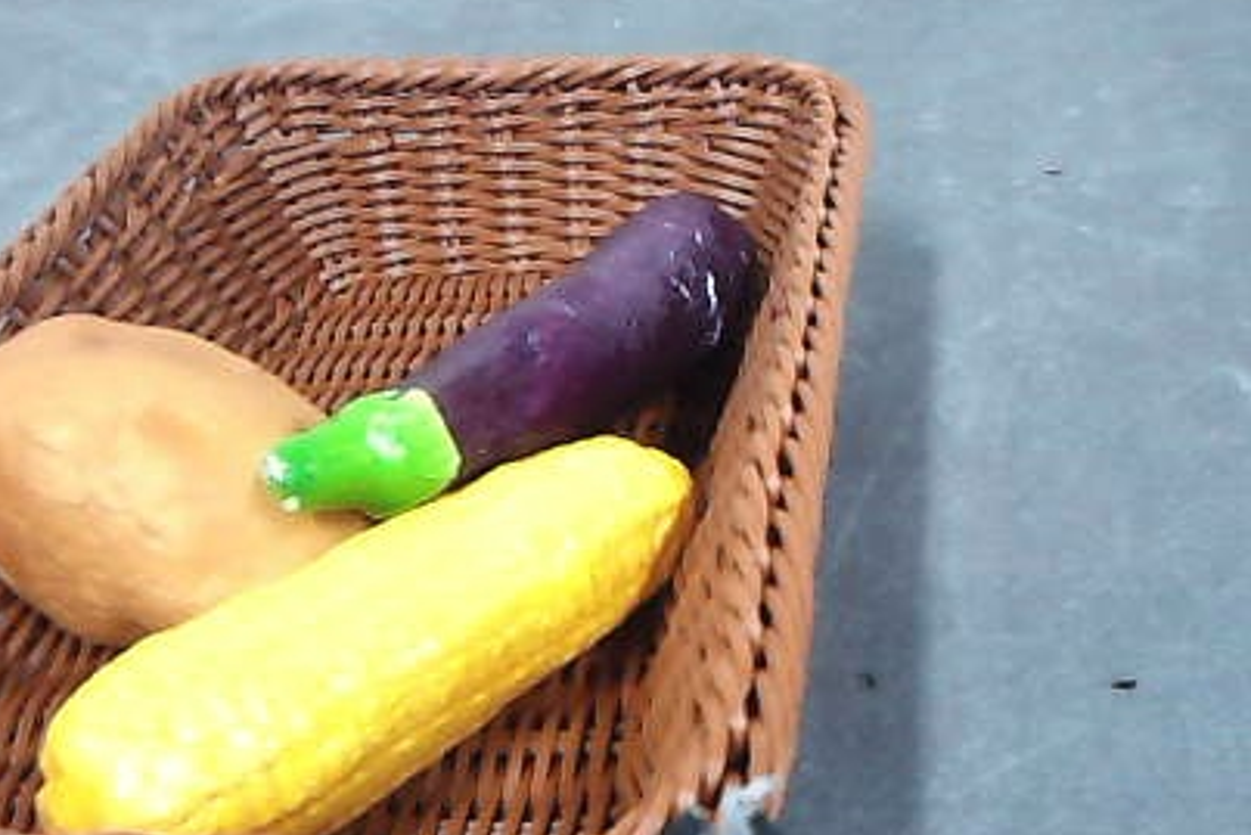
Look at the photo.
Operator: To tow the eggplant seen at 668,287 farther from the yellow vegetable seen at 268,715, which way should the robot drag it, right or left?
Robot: Right
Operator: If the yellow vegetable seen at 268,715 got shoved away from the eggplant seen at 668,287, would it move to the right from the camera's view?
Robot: No
